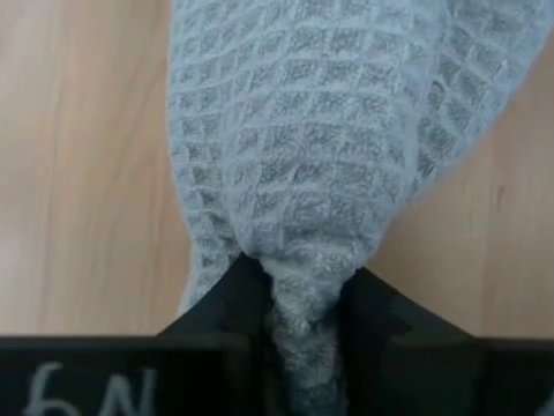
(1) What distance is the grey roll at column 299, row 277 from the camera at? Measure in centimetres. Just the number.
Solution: 8.2
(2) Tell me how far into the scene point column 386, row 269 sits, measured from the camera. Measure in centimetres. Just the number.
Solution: 10.2
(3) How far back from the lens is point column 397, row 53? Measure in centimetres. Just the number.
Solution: 8.6
